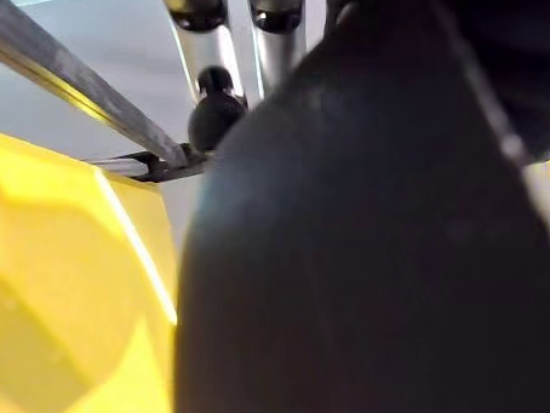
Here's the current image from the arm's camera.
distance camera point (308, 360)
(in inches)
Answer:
2.3 in
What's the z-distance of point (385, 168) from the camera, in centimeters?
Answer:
6.2 cm
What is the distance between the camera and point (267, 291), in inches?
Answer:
2.6 in
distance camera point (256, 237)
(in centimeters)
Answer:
7.1 cm
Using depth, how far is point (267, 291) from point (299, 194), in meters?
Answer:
0.018 m
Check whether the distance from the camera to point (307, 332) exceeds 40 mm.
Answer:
Yes
